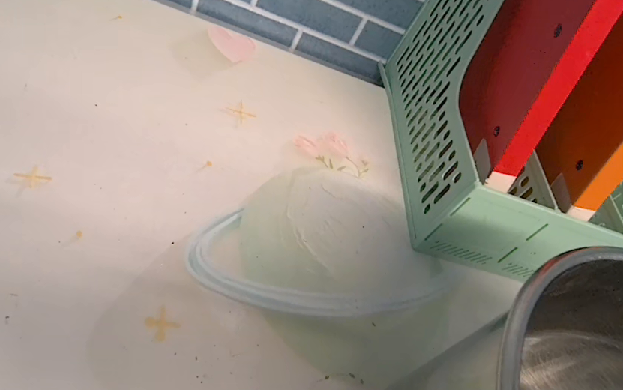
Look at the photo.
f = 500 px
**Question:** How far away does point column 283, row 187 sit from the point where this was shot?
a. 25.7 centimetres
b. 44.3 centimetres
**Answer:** b. 44.3 centimetres

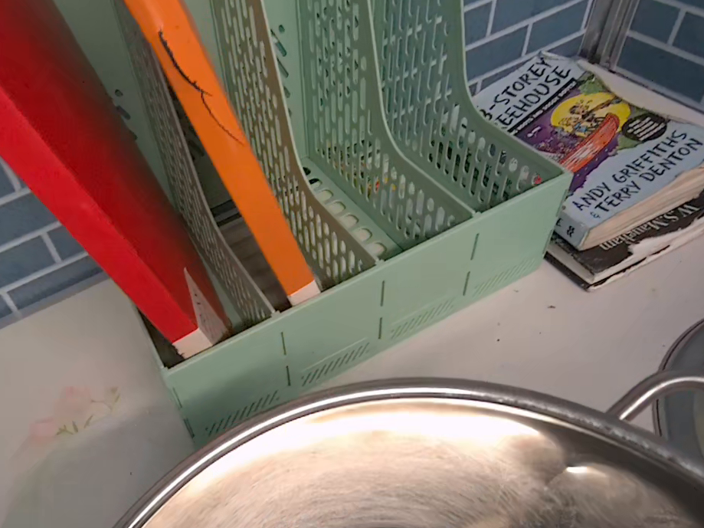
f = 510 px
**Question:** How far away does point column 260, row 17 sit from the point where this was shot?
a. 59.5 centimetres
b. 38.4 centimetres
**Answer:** b. 38.4 centimetres

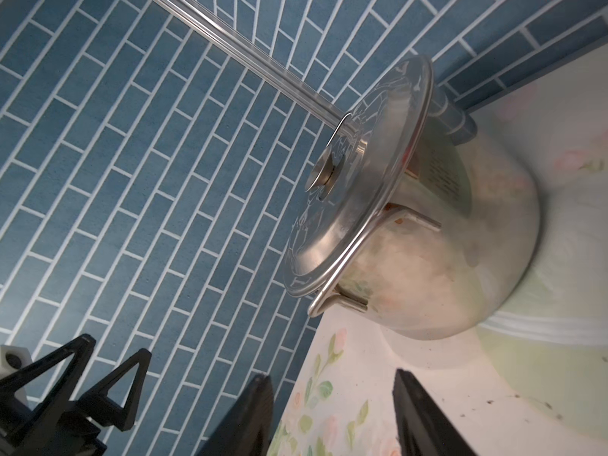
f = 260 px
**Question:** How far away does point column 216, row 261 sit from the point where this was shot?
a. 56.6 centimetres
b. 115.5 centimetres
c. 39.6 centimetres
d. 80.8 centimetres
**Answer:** a. 56.6 centimetres

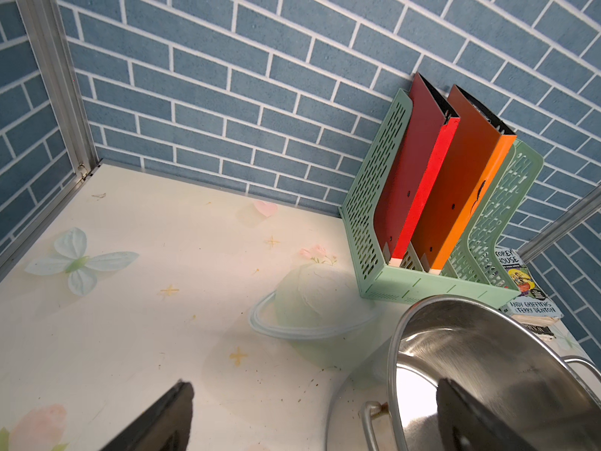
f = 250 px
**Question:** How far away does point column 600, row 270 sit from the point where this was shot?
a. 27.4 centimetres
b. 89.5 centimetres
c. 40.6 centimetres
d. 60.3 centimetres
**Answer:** d. 60.3 centimetres

